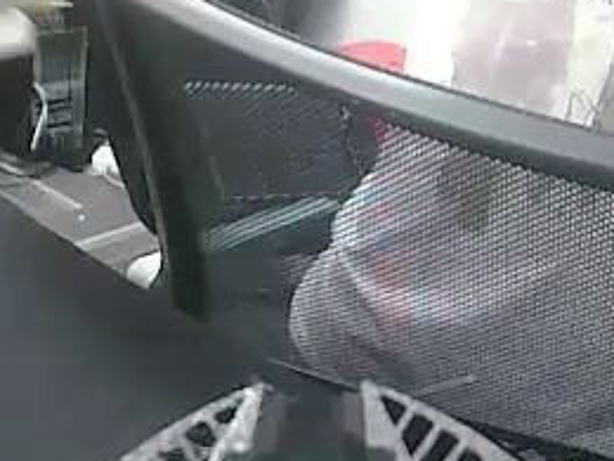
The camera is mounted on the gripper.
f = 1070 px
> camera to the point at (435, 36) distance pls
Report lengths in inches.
That's 29.6 inches.
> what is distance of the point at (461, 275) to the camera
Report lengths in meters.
Somewhere near 0.653 meters.
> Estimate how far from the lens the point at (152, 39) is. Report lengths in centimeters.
Close to 66.3 centimeters.
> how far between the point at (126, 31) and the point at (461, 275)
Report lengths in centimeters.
approx 25.6 centimeters
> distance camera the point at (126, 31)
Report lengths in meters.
I'd estimate 0.680 meters.
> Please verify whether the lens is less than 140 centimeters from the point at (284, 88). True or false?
True.
